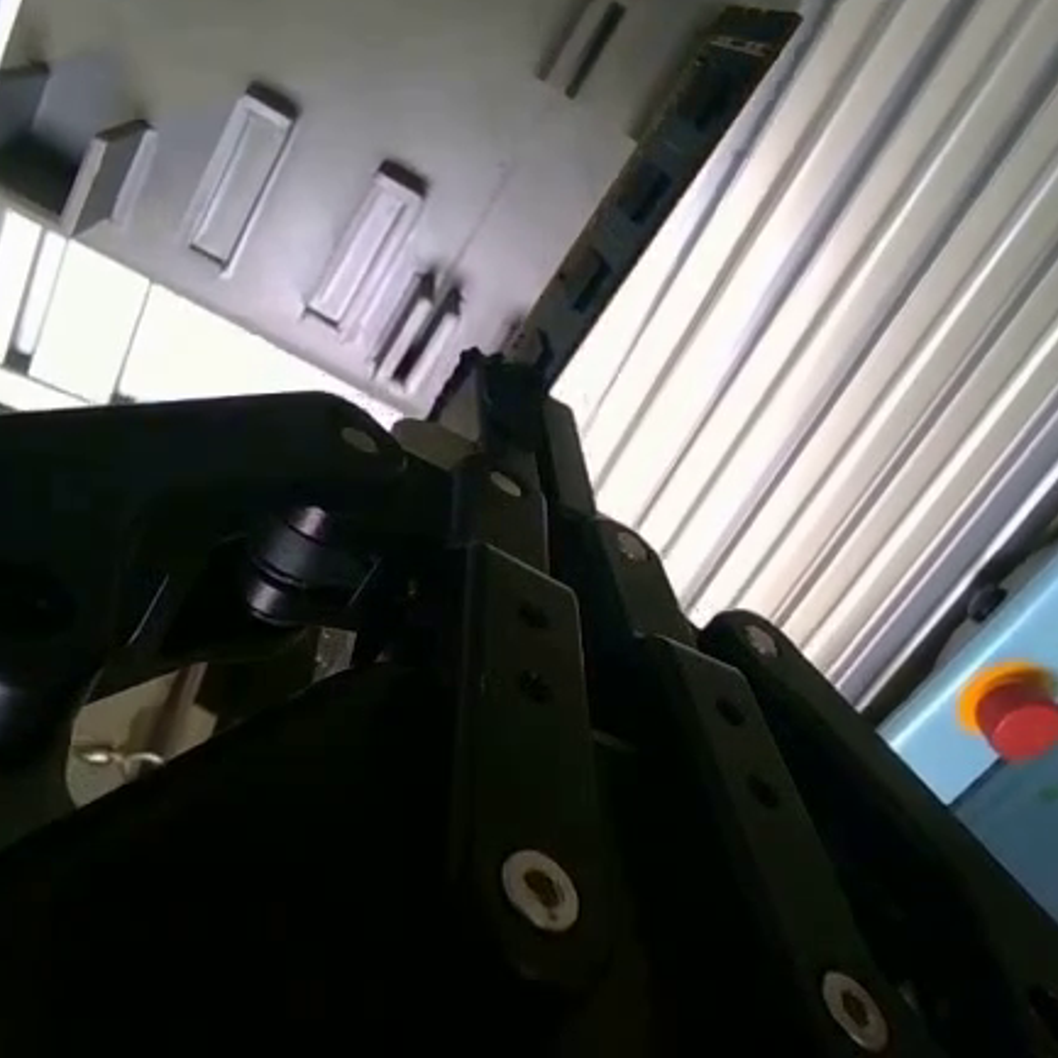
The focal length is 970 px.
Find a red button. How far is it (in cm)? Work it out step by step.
Pixel: (1022, 722)
Edge pixels: (996, 689), (1046, 752)
Size in the image = √((1046 - 996)² + (752 - 689)²) = 80 px
Actual size ≈ 2.9 cm
Depth = focal length · actual size / size in the image = 970 · 2.9 / 80 = 35.2 cm
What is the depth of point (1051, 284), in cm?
34.4
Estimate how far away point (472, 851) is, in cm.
6.2
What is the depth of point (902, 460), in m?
0.375
